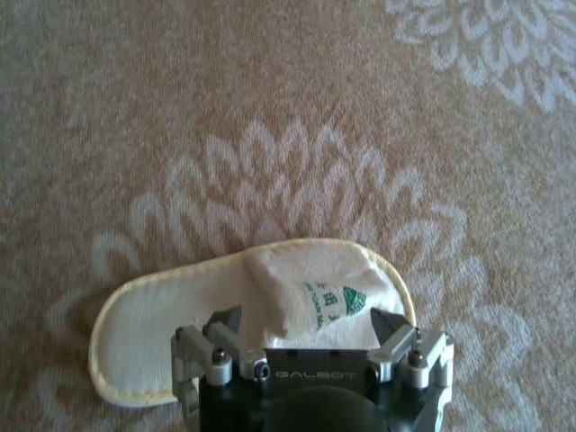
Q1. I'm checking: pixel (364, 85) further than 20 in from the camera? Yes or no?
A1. No

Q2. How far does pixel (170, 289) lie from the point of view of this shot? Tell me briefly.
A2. About 10.3 in from the camera.

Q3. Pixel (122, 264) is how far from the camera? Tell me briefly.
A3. Estimated at 10.8 in.

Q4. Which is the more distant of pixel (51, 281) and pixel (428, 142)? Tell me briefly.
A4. Pixel (428, 142), I'd say.

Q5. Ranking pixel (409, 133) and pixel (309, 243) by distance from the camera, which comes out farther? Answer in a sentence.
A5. Pixel (409, 133) is further.

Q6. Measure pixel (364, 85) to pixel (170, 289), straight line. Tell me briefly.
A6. Estimated: 11.1 in.

